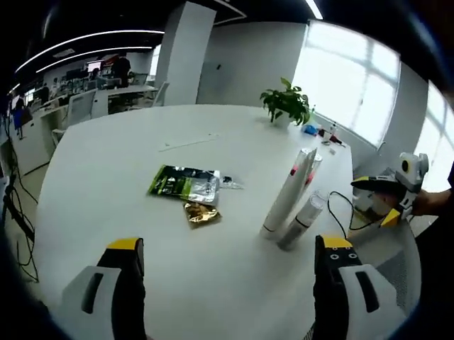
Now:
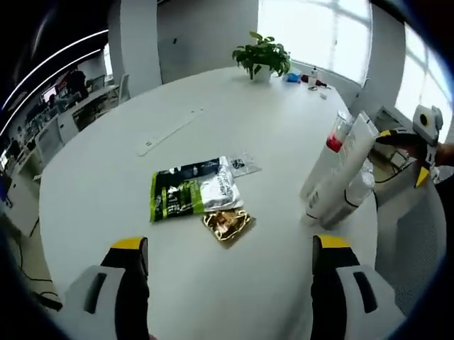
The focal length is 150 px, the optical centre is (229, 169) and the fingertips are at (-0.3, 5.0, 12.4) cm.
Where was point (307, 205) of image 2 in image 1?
[265, 217]
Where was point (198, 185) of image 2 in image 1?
[191, 183]
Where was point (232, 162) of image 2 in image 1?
[223, 177]
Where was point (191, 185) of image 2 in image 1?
[186, 181]
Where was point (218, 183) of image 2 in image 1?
[206, 186]
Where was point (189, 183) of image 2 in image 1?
[185, 179]
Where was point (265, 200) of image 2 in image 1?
[236, 209]
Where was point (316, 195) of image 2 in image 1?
[272, 210]
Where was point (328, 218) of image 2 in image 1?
[283, 234]
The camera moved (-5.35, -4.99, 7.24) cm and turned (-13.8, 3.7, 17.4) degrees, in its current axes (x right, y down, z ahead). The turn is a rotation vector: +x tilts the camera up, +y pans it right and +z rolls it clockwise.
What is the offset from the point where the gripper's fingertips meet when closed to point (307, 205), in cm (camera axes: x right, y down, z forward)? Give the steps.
Match in image 1: (265, 217)
Lens distortion: too large to triangulate
Depth by eye ~ 19.5 cm
Right of the camera ~ 11.4 cm
Down from the camera ~ 5.3 cm
Offset = (right, down, depth) - fingertips = (11.4, 5.3, 19.5) - (-0.3, 5.0, 12.4) = (11.7, 0.3, 7.1) cm
Between the fingers? no
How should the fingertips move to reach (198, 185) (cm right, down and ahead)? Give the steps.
Match in image 1: (191, 183)
Lens distortion: small
Corrected for the turn = (191, 183) rotated by (13.8, -3.7, -17.4) degrees = (181, 160)
Parallax in y = 160 - 185 = -25 px
Pixels from centre = 160 - 169 = -9 px
Depth = (focal length * move down - pixels from centre * move ahead) / parallax = (150 * (-4.99) - (-9) * 7.24) / (-25) = (-748.5 - (-65.16)) / (-25) = -683.34 / (-25) = 27.3 cm
Right of the camera = (x - centre x) * depth / focal length = (198 - 229) * 27.3 / 150 = -5.6 cm
Down from the camera = (y - centre y) * depth / focal length = (185 - 169) * 27.3 / 150 = 2.9 cm
Offset = (right, down, depth) - fingertips = (-5.6, 2.9, 27.3) - (-0.3, 5.0, 12.4) = (-5.3, -2.1, 14.9) cm
Between the fingers? no
